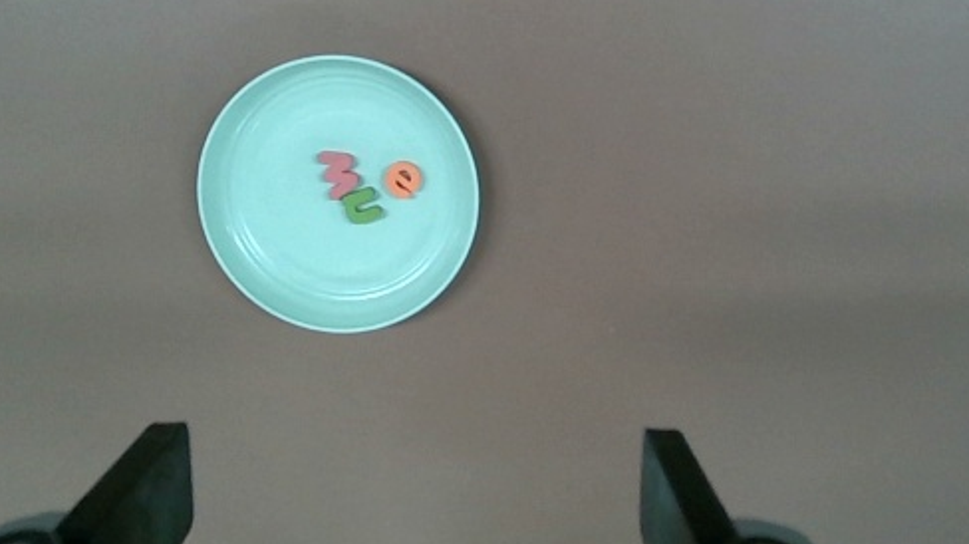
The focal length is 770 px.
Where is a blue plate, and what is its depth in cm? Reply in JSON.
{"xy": [320, 271], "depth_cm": 56.7}
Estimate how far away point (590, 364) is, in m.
0.575
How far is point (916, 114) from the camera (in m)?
0.530
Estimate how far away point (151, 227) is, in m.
0.576
